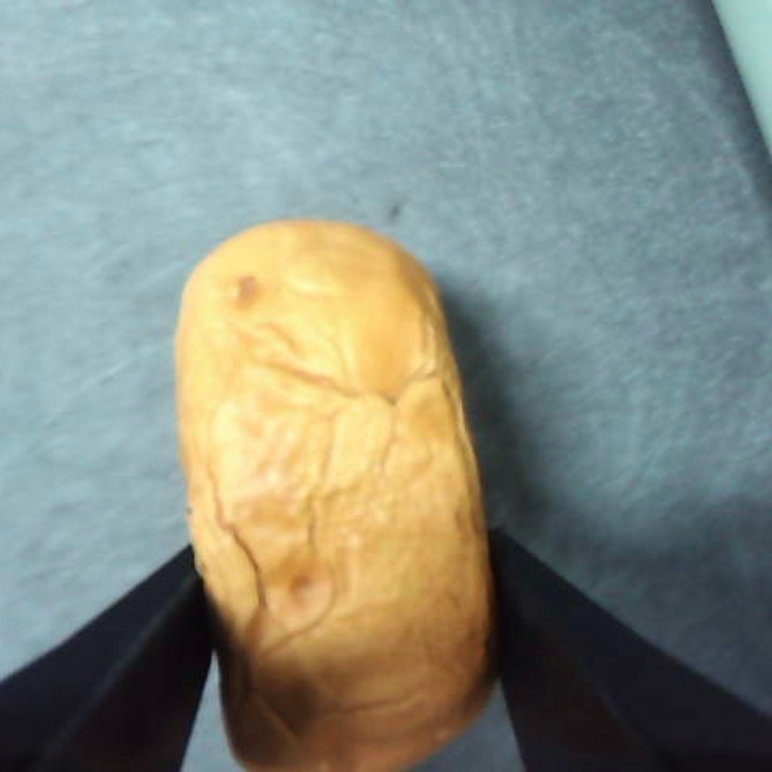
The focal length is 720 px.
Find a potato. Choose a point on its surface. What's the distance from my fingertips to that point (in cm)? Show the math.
Where the fingertips would meet: at (354, 558), depth ≈ 12.3 cm
Potato: at (338, 529), depth ≈ 9.4 cm
Forward = object depth - fingertip depth = 9.4 - 12.3 = -2.9 cm
Right of the fingertips ≈ -0.2 cm
Down from the fingertips ≈ -1.1 cm
Distance = √(forward² + right² + down²) = √((-2.9)² + (-0.2)² + (-1.1)²) = 3.1 cm
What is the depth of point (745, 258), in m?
0.147
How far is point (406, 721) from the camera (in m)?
0.094
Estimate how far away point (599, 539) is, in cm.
14.1
